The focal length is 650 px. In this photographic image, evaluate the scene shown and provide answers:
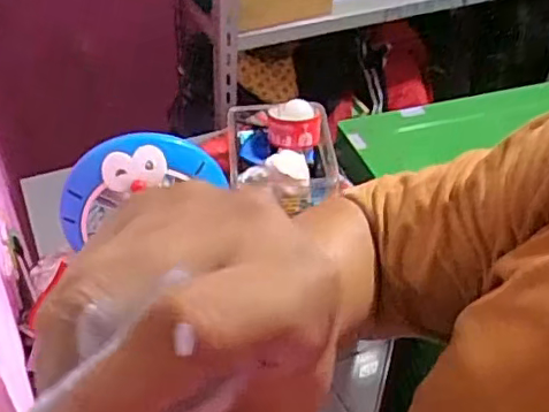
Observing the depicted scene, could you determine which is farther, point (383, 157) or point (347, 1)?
point (347, 1)

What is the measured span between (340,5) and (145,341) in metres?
1.51

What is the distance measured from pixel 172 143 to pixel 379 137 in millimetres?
574

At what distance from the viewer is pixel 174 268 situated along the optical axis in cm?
14.8

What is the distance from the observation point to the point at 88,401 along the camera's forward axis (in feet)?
0.41

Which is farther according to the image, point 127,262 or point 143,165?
point 143,165

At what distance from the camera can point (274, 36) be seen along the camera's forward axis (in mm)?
1430

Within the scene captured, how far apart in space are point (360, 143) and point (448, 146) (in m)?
0.22

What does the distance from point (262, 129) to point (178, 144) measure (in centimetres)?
25.0

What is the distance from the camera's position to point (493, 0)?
1679 mm

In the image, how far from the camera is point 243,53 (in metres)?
1.49

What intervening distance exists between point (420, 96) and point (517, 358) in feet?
5.50

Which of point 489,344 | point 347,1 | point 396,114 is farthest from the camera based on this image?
point 347,1

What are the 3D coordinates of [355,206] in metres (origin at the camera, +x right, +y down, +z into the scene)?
(0.051, 0.000, 0.413)

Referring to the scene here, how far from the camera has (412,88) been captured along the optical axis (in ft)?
6.05

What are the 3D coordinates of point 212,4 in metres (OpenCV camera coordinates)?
(-0.148, -0.480, 1.549)

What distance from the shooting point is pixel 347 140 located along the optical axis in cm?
128.0

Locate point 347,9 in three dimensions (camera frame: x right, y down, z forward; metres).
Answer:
(0.168, -0.455, 1.522)

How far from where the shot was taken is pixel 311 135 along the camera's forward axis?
104.6 centimetres

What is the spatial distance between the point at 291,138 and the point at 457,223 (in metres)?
0.69

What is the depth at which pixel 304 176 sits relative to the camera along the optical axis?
981 millimetres

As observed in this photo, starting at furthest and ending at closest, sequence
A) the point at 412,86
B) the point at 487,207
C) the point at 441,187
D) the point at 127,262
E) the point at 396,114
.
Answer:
1. the point at 412,86
2. the point at 396,114
3. the point at 441,187
4. the point at 487,207
5. the point at 127,262

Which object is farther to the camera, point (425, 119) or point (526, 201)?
point (425, 119)
